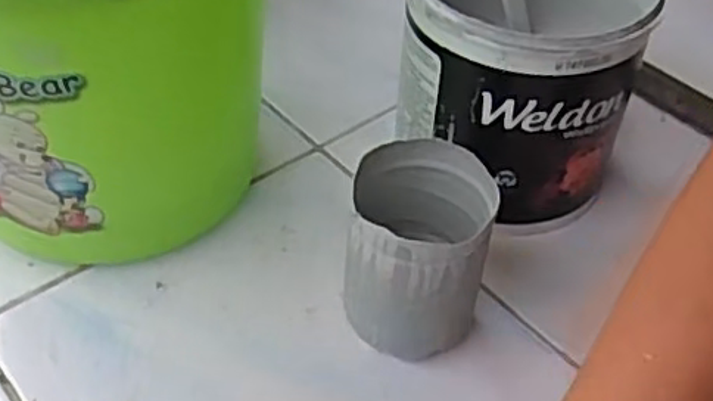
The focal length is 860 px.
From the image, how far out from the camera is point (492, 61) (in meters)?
0.558

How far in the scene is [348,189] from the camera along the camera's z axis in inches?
27.59

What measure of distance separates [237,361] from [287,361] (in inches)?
1.28

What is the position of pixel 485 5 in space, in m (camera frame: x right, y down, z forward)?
(0.111, -0.168, 0.735)

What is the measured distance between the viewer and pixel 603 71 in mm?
574

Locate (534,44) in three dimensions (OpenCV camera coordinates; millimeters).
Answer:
(113, -99, 545)

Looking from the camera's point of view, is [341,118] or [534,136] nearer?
[534,136]

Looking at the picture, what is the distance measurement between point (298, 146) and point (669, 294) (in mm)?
438

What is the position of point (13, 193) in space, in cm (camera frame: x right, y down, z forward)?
(-22.4, -0.5, 56.2)

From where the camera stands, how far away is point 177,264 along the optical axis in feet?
2.051

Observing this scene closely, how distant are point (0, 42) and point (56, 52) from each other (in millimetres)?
29

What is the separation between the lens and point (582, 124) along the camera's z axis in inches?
23.68

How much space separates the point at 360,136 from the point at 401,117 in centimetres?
8.4

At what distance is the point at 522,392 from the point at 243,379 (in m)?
0.179

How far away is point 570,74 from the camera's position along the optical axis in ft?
1.840

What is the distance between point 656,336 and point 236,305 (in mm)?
336

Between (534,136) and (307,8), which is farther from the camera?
(307,8)

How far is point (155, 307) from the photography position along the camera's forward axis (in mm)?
600

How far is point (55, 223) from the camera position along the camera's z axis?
1.899 ft

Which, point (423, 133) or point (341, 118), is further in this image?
point (341, 118)

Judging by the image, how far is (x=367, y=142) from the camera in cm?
74.1
